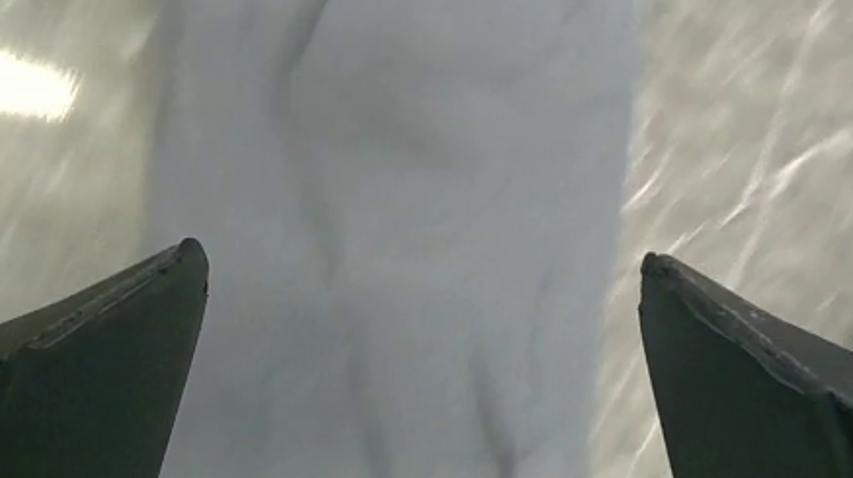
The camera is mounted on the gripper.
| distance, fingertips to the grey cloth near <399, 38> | 252 mm |
